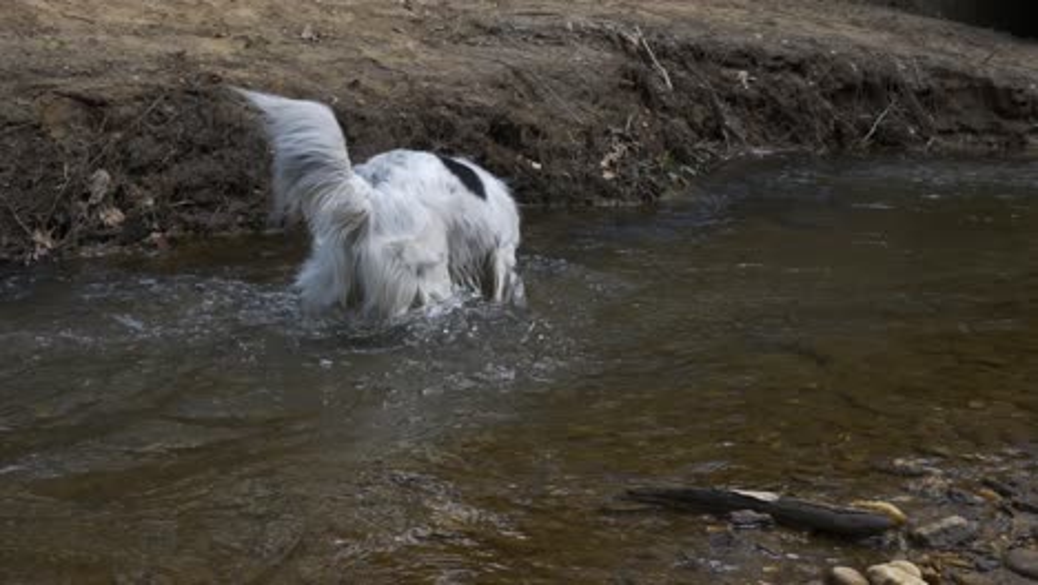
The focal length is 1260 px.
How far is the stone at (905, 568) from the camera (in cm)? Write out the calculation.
Opposite edges: (889, 562), (922, 577)
True size ≈ 11.7 cm
Apparent size = √((922 - 889)² + (577 - 562)²) = 36 px
Distance from the camera = focal length · true size / apparent size = 1260 · 11.7 / 36 = 409.5 cm
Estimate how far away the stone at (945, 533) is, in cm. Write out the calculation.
Opposite edges: (914, 540), (979, 524)
True size ≈ 23.1 cm
Apparent size = √((979 - 914)² + (540 - 524)²) = 67 px
Distance from the camera = focal length · true size / apparent size = 1260 · 23.1 / 67 = 434.4 cm
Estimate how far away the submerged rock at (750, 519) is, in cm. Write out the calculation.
Opposite edges: (728, 518), (772, 518)
True size ≈ 15.5 cm
Apparent size = 772 - 728 = 44 px
Distance from the camera = focal length · true size / apparent size = 1260 · 15.5 / 44 = 443.9 cm
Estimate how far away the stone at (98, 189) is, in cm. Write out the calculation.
Opposite edges: (100, 168), (94, 205)
True size ≈ 24.5 cm
Apparent size = √((100 - 94)² + (205 - 168)²) = 37 px
Distance from the camera = focal length · true size / apparent size = 1260 · 24.5 / 37 = 834.3 cm
